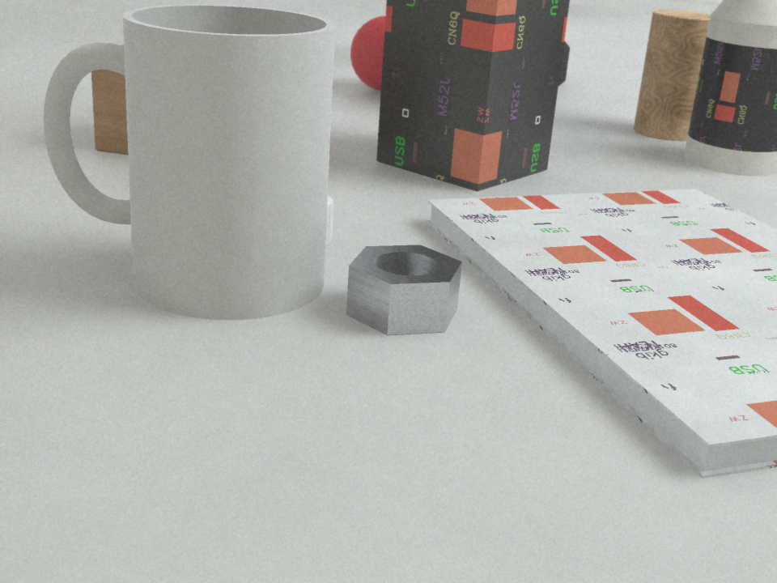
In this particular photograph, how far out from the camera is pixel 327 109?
1.176ft

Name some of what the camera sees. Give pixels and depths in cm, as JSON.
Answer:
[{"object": "cylinder", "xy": [671, 74], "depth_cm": 65.5}, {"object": "mug", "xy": [214, 155], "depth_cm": 33.5}]

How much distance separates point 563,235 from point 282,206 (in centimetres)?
14.6

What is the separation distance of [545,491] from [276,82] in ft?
0.53

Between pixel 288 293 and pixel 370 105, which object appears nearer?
pixel 288 293

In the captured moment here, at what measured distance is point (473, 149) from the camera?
1.718 feet

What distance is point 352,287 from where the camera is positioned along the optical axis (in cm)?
36.4

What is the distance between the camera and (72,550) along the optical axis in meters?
0.23

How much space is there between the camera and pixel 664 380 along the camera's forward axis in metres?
0.31

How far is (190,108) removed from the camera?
1.081 ft

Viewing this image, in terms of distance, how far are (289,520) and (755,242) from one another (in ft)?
0.94

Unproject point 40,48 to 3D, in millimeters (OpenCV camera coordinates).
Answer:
(-297, -208, 834)

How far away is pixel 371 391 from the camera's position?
31.7 cm

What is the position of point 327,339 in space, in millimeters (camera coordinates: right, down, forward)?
(-22, 17, 350)

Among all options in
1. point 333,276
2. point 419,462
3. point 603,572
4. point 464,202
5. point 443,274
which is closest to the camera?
point 603,572

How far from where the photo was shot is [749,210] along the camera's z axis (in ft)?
1.75

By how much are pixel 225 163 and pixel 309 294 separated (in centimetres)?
6.6

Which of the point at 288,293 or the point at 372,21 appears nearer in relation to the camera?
the point at 288,293
